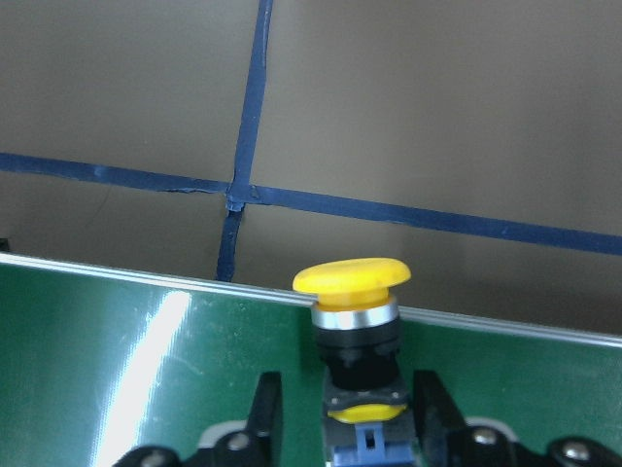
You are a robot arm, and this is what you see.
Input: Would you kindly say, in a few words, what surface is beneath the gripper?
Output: A green tabletop with a metallic edge
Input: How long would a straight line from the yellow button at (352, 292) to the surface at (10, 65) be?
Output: Approximately 0.242 m.
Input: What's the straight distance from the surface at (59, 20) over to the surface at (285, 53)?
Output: Around 0.129 m, point to point.
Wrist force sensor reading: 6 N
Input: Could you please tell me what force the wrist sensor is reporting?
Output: The wrist force sensor is reporting 6 N.
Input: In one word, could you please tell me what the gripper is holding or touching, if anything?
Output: Button
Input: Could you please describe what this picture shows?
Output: A yellow mushroom-shaped push button with a black and silver body sits between dark gripper fingers above a green surface, with a grey floor marked by blue lines beyond it.
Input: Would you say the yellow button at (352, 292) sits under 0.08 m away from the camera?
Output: no
